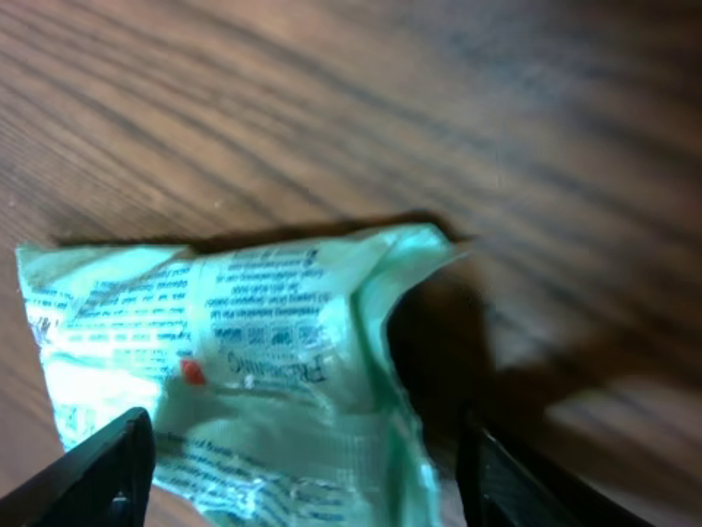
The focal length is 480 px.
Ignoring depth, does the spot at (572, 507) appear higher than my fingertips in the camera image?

No.

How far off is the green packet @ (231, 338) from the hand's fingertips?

Distance is 2.5 centimeters.

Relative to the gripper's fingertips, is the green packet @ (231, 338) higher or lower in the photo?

In the photo, the green packet @ (231, 338) appears higher than the gripper's fingertips.

